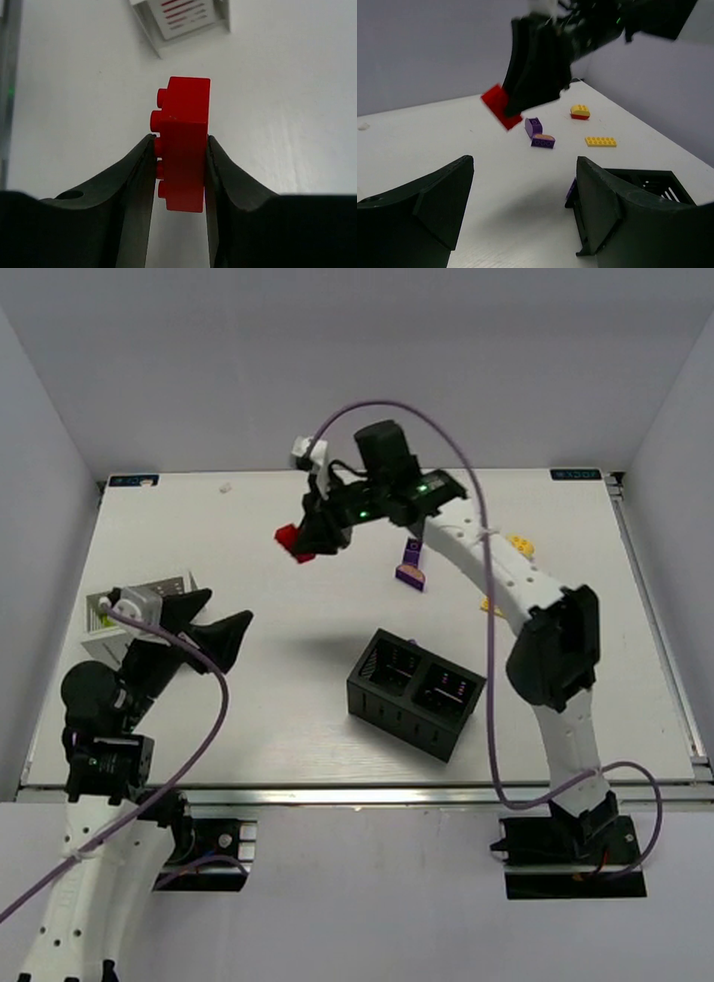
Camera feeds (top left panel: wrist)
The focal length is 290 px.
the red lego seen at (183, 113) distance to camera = 11.9 centimetres
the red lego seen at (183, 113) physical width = 2.2 centimetres
